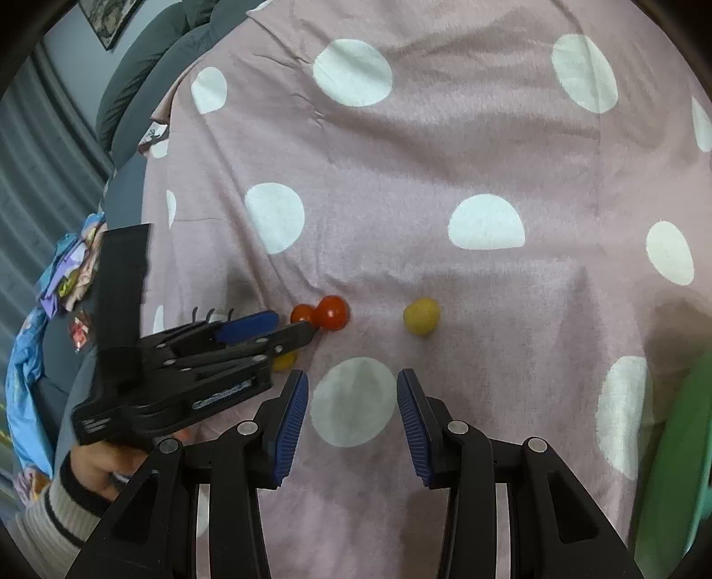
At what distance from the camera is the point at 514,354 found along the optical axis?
15.3 centimetres

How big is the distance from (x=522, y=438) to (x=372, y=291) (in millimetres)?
158

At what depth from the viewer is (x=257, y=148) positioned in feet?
0.774

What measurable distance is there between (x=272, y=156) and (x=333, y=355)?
0.202 m

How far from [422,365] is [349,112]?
21.3 cm

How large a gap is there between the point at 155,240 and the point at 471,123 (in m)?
0.444

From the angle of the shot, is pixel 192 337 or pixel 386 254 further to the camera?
pixel 386 254

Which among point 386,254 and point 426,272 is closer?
point 426,272

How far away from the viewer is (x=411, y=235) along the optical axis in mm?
223

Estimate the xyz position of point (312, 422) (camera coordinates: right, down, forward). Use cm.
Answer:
(-3.2, 8.9, 19.4)

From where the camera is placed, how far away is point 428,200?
22.4 centimetres

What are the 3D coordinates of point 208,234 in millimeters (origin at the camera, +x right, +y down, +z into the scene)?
(-161, -78, 265)

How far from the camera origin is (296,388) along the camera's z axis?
0.326 ft

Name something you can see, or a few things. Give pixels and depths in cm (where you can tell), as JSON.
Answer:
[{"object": "green bowl", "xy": [677, 446]}, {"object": "tomatoes", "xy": [332, 312], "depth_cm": 23.0}]

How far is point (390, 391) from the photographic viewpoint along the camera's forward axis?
18.5cm

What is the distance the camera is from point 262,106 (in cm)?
21.5

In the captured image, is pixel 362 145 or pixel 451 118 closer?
pixel 451 118

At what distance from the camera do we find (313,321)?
0.241 metres
